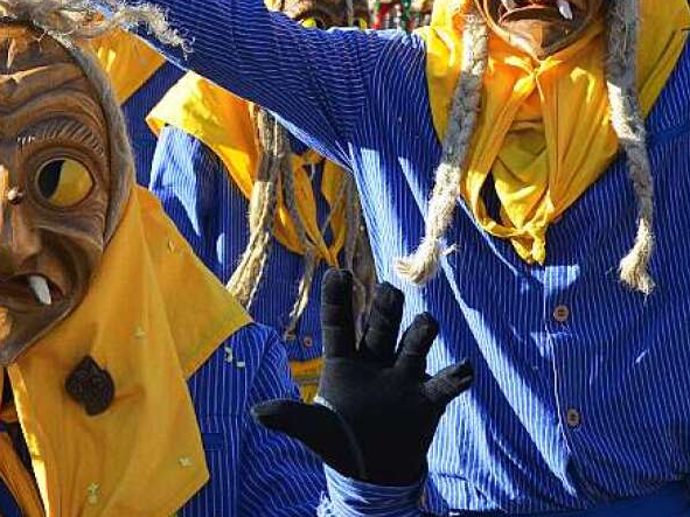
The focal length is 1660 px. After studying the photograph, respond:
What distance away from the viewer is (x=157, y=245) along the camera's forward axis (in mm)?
2340

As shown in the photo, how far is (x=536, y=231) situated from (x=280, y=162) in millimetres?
2060

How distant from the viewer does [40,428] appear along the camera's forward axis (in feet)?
6.93

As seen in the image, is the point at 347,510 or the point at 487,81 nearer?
the point at 347,510

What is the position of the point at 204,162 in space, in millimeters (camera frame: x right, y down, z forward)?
(-413, -282, 4894)

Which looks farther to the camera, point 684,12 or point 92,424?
point 684,12

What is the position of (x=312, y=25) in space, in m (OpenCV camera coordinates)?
(-0.10, -0.75, 5.33)

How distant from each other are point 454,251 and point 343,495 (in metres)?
1.07

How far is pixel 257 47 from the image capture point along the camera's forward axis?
3.00 m

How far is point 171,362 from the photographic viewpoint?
2.20m

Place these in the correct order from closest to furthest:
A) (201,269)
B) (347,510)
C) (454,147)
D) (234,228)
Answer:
(347,510) → (201,269) → (454,147) → (234,228)

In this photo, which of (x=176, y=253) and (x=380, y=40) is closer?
(x=176, y=253)

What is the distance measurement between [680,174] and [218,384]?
3.44 ft

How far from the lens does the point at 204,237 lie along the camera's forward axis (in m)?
4.89

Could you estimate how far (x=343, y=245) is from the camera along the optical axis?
4972 millimetres

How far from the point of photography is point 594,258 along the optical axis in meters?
2.93

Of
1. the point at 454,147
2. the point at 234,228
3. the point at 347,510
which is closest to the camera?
the point at 347,510

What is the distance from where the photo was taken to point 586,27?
3.07m

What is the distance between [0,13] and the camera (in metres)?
2.22

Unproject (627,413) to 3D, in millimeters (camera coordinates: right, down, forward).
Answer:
(489, 269, 2909)

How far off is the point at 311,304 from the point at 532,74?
1.90 m

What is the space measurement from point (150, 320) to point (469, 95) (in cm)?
103

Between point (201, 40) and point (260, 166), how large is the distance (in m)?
1.96
